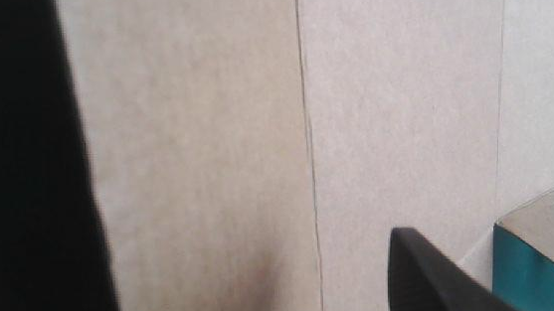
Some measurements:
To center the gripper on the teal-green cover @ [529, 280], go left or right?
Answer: Right.
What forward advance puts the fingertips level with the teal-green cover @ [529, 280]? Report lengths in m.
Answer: 0.197 m.
